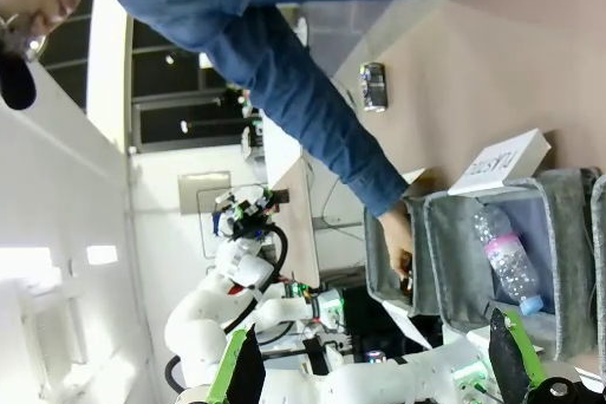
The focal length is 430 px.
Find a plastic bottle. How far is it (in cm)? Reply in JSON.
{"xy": [507, 256], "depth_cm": 56.6}
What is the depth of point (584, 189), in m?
0.420
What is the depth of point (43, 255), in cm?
243.9
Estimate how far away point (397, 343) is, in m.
1.720
